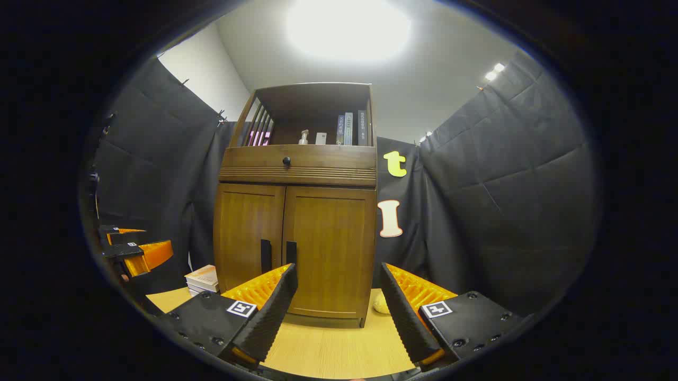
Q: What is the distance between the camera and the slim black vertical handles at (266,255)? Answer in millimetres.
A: Roughly 429 mm
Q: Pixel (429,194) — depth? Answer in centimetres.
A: Roughly 114.9 cm
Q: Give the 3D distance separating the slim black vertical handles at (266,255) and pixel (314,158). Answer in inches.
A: Roughly 14.4 in
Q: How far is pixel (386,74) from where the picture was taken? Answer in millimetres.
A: Roughly 1512 mm
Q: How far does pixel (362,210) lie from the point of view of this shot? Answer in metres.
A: Roughly 0.487 m
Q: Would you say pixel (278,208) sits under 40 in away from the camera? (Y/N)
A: Y
